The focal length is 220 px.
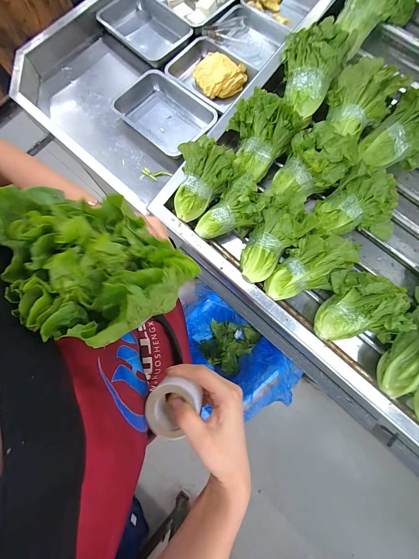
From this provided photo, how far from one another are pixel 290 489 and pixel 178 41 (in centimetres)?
207.2

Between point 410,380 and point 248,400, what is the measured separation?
595 millimetres

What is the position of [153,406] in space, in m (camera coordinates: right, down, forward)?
(-0.057, 0.129, 0.226)

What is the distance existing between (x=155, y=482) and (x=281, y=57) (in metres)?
1.688

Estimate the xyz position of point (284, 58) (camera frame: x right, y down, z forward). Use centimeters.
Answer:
(18.3, -53.8, 54.3)

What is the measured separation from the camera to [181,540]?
0.733ft

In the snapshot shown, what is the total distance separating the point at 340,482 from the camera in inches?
46.27

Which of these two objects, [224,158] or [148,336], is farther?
[224,158]

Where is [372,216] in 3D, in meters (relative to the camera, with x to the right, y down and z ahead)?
(0.358, -0.139, 0.491)

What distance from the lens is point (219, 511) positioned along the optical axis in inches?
8.37

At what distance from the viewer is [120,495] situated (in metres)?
0.180

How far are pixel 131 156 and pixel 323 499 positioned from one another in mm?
1817

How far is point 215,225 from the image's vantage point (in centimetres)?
52.1

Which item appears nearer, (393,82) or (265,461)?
(393,82)

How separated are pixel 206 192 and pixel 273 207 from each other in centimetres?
16.2

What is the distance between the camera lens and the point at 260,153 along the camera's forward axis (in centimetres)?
52.3

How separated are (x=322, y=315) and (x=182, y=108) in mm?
806

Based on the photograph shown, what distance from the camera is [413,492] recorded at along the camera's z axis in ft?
3.784

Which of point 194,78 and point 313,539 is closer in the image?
point 194,78

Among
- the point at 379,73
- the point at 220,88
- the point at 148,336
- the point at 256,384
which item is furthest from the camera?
the point at 256,384

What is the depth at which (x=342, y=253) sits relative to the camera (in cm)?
44.8

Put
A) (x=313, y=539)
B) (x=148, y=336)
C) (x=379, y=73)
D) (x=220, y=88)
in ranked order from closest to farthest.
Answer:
(x=148, y=336), (x=379, y=73), (x=220, y=88), (x=313, y=539)

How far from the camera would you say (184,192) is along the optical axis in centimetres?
53.1
